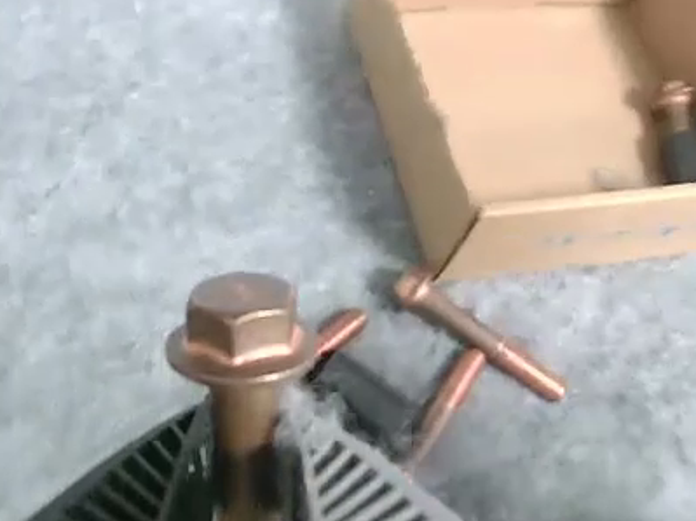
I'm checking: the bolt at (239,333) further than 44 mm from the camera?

yes

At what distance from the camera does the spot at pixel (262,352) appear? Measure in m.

In camera coordinates, the spot at pixel (262,352) has a depth of 0.11 m.

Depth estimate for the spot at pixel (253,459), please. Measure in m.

From the viewpoint of this photo, the spot at pixel (253,459) is 0.11 m away.

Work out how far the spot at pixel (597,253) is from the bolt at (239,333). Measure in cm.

The segment joining the spot at pixel (597,253) and the bolt at (239,333) has a length of 25 cm.

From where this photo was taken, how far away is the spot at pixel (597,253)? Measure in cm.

From where the picture was taken, the spot at pixel (597,253) is about 32 cm away.

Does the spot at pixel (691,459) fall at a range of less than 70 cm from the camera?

yes

